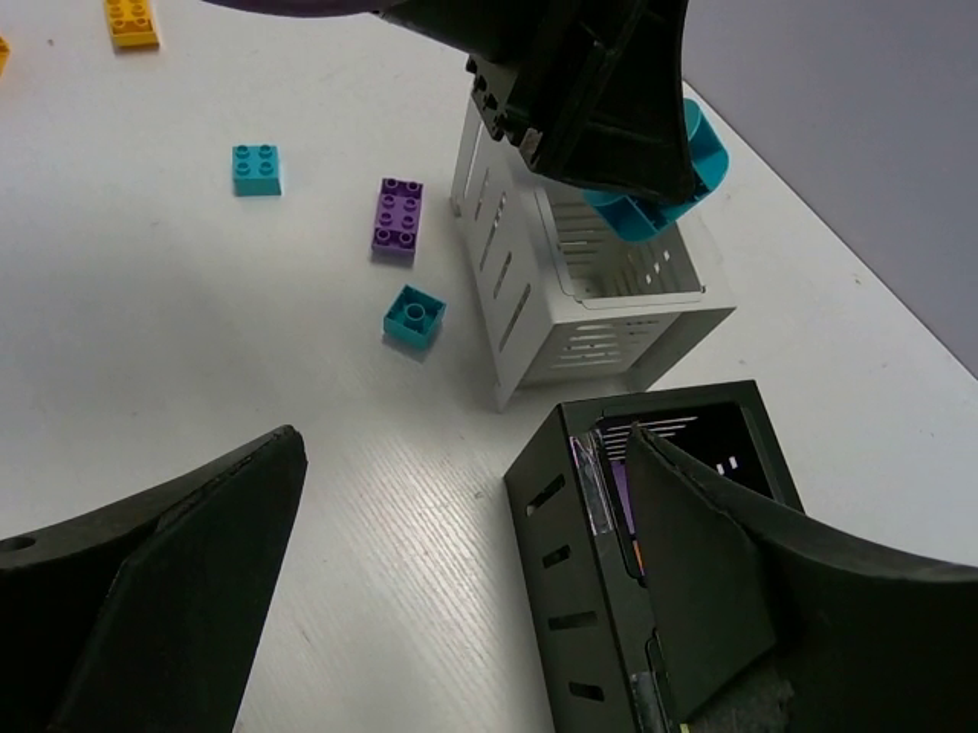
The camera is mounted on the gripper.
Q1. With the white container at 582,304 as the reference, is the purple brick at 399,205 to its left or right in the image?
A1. left

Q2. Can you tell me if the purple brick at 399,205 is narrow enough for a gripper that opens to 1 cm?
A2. no

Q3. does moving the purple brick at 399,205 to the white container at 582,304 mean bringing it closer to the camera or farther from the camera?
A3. closer

